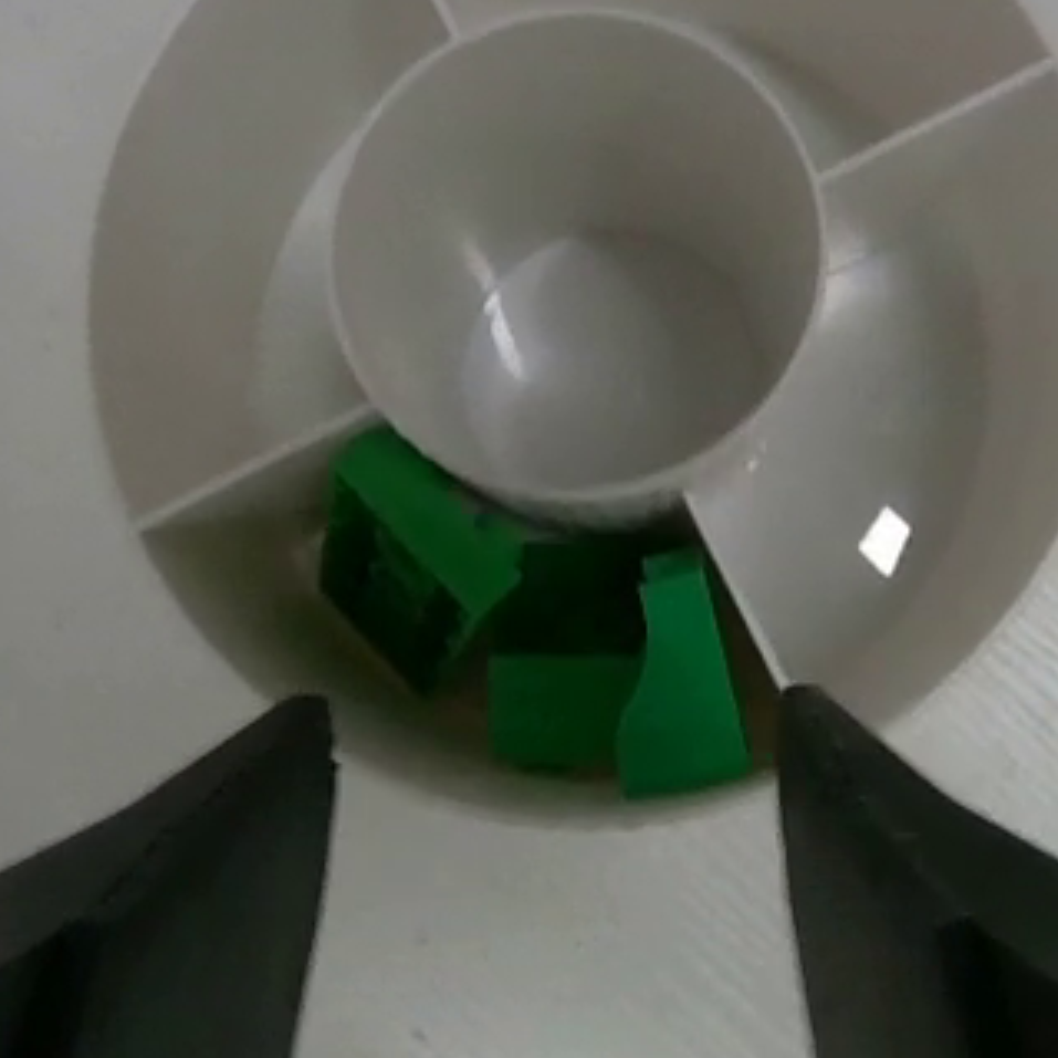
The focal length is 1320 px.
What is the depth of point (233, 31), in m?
0.198
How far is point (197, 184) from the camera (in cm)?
21.0
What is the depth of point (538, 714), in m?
0.205
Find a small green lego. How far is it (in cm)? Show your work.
Location: (678, 741)
Opposite edges: (645, 565), (689, 790)
Apparent size = sqrt((689 - 645)^2 + (790 - 565)^2) = 229 px
True size: about 3.3 cm
Depth = focal length * true size / apparent size = 1320 * 3.3 / 229 = 19.0 cm
